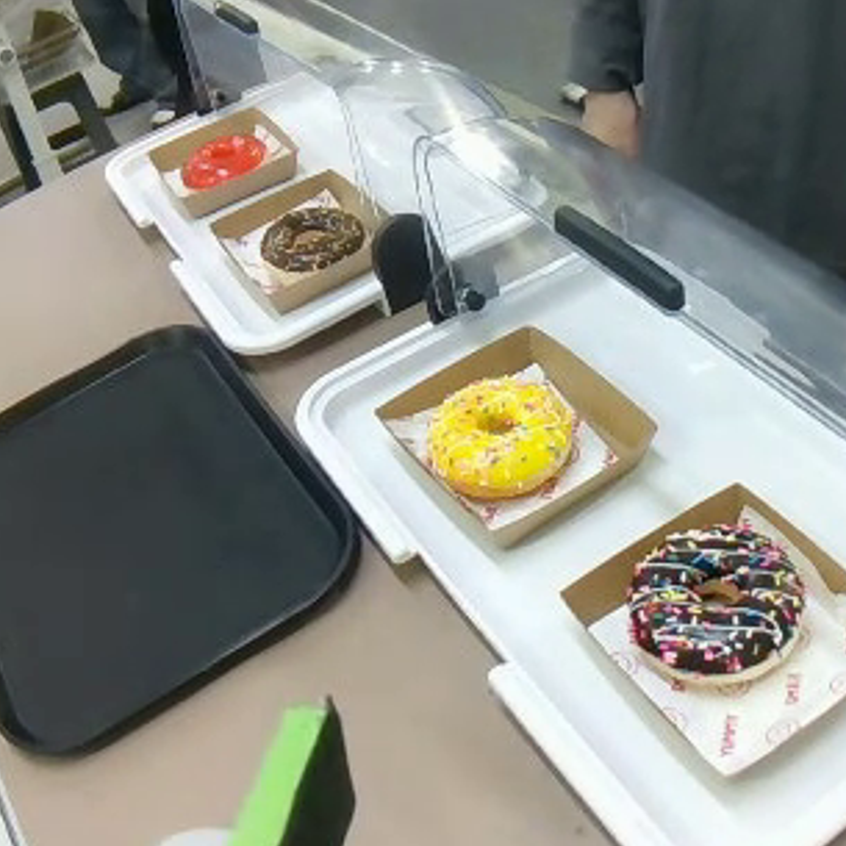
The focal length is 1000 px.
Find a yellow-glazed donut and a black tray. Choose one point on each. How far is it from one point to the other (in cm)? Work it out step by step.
Yellow-glazed donut: pixel (500, 434), depth: about 61.8 cm
Black tray: pixel (142, 528), depth: about 63.7 cm
Difference in the image plane: about 25.7 cm
Depth difference = 63.7 - 61.8 = 1.9 cm
Straight-line distance = sqrt(difference in the image plane^2 + depth difference^2) = sqrt(25.7^2 + 1.9^2) = 25.8 cm
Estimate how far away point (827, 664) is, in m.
0.50
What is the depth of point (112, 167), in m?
0.98
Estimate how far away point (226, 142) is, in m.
0.95
